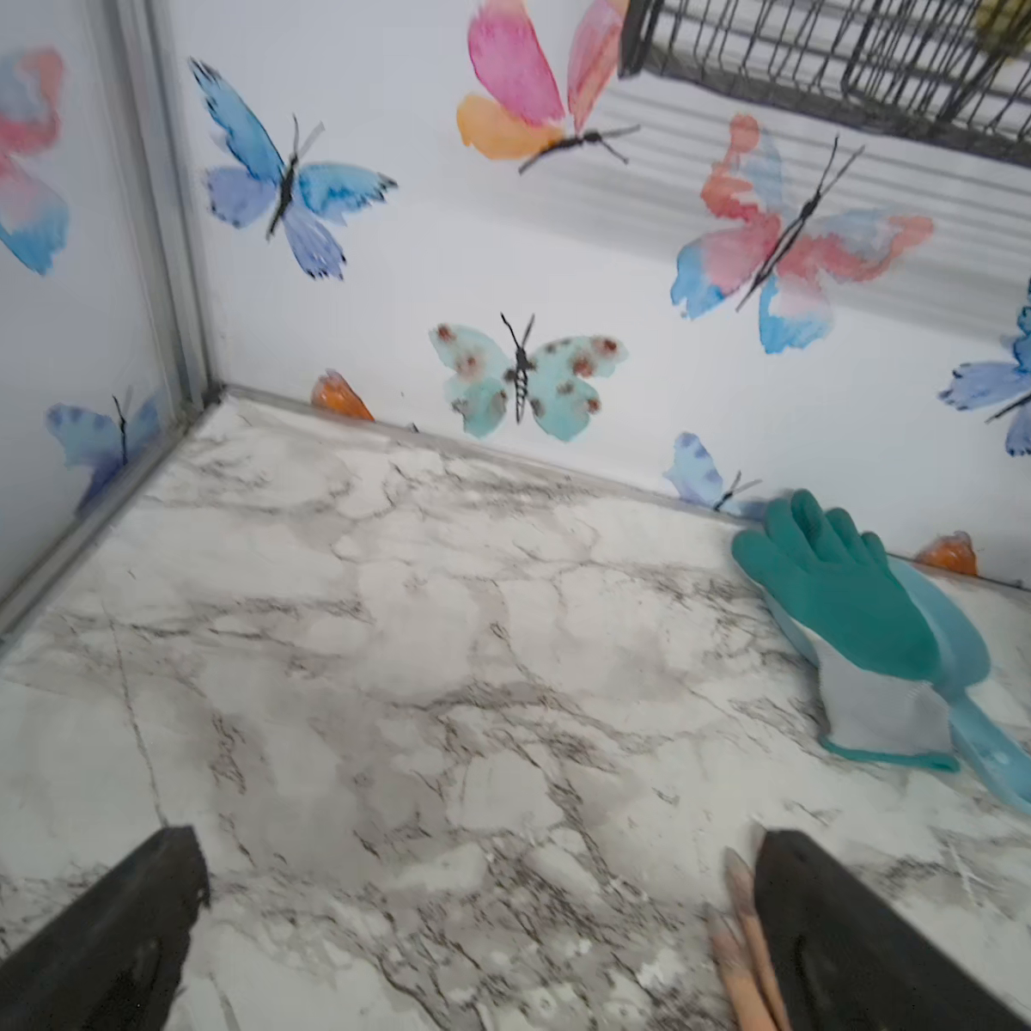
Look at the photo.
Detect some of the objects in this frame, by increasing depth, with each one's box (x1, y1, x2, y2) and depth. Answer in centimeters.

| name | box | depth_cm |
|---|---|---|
| wooden stick | [706, 906, 778, 1031] | 24.6 |
| green gardening glove | [732, 491, 941, 681] | 38.8 |

